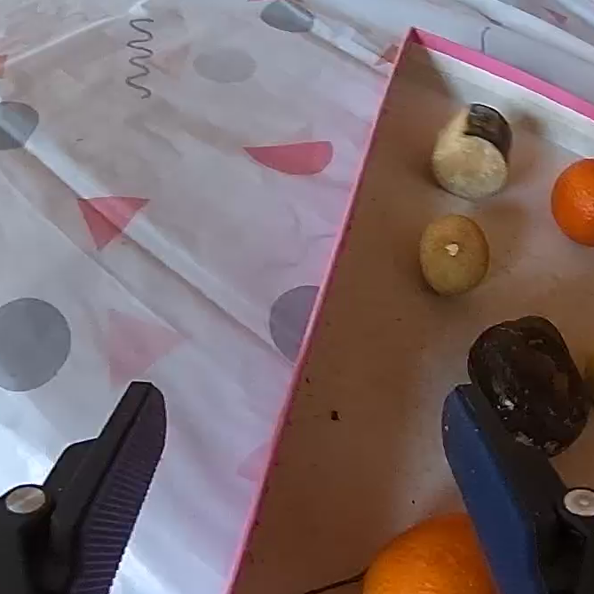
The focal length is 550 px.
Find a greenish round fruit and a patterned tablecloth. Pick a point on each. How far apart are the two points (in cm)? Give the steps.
Greenish round fruit: pixel (454, 254), depth: about 18.3 cm
Patterned tablecloth: pixel (21, 127), depth: about 20.5 cm
Difference in the image plane: about 17.9 cm
Depth difference = 20.5 - 18.3 = 2.2 cm
Total distance = sqrt(difference in the image plane^2 + depth difference^2) = sqrt(17.9^2 + 2.2^2) = 18.0 cm
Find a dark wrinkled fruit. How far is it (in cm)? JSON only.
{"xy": [528, 383], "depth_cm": 14.4}
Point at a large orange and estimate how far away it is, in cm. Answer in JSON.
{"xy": [425, 592], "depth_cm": 10.1}
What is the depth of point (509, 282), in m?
0.208
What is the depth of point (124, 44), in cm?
25.6
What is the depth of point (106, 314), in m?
0.166
